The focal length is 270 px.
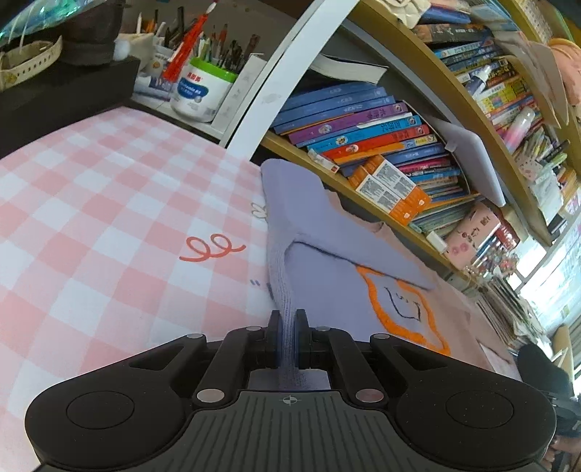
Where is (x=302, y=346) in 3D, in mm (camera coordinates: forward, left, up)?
(97, -4, -36)

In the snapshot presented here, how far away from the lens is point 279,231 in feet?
0.838

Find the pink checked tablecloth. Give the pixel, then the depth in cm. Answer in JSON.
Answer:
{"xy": [108, 225], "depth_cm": 14.8}

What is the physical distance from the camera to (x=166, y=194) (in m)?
0.211

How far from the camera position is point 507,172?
0.490 meters

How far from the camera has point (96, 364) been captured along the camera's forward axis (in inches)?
3.46

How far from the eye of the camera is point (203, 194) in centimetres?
24.6

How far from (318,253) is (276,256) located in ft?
0.204

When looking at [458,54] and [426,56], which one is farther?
[458,54]

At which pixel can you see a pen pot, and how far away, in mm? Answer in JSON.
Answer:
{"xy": [202, 90], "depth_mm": 366}

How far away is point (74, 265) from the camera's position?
11.3 cm

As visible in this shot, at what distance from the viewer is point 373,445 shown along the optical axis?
0.042 metres

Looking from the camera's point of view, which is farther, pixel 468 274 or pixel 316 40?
pixel 468 274

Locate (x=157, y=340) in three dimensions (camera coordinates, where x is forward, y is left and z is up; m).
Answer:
(0.117, 0.066, -0.044)

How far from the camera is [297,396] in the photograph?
0.196 feet

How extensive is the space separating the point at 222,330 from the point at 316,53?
361 mm

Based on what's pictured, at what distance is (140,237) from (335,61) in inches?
14.95

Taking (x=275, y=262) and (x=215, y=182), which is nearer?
(x=275, y=262)

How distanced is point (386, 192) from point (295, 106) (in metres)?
0.226
